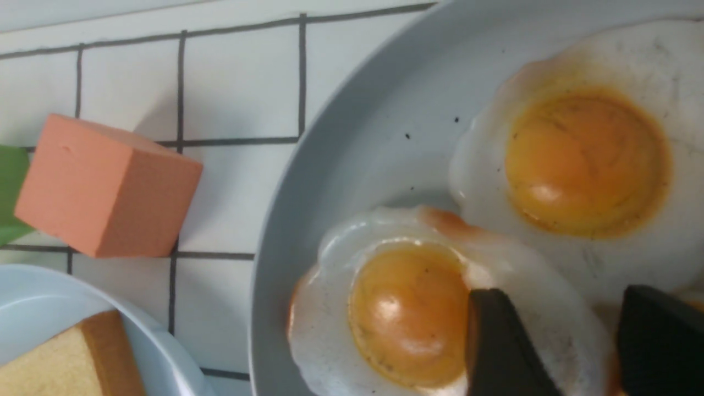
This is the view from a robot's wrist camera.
estimated depth of point (669, 368):
3.3 inches
lens-to-point (168, 162) distance:
6.0 inches
line length point (80, 214) to point (481, 48):
4.7 inches
range to point (544, 50):
5.3 inches
point (481, 48) z distance from camera:
5.4 inches
camera-to-point (350, 137) distance:
5.8 inches
